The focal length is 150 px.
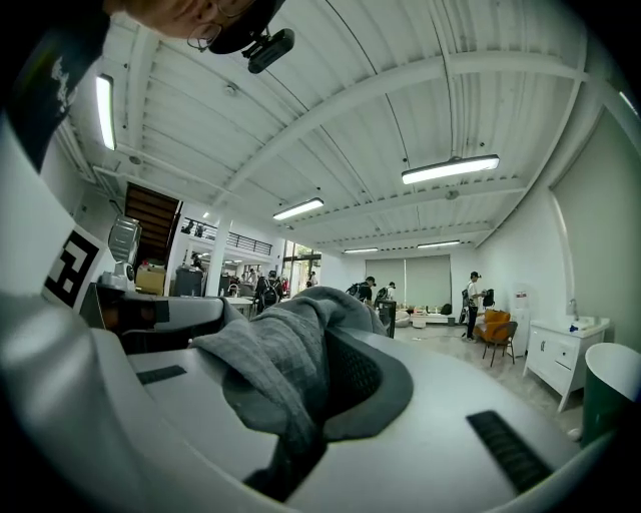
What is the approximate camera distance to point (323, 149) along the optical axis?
1.710 m

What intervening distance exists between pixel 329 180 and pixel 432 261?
3907 millimetres

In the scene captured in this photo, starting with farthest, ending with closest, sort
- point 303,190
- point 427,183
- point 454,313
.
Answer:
point 454,313, point 303,190, point 427,183

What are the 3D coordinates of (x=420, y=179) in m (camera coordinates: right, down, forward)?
(1.137, -0.827, 1.527)

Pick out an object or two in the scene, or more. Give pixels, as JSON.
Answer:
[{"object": "cloth", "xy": [275, 367]}]

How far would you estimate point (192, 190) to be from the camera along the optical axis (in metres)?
2.506

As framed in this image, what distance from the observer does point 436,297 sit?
3866mm

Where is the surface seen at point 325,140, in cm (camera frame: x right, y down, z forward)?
(1.5, -128.8, 157.1)

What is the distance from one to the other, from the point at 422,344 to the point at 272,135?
15.407 ft

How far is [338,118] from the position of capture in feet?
4.194

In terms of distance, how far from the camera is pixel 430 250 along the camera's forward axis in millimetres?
4021

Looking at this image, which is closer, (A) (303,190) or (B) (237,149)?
(B) (237,149)

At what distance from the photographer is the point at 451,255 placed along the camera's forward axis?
3740mm

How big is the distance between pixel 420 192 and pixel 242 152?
279.3 centimetres

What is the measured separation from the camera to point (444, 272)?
12.393 ft

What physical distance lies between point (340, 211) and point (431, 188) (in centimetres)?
177.0

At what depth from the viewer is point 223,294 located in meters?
3.059

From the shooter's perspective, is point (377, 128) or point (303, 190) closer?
point (377, 128)
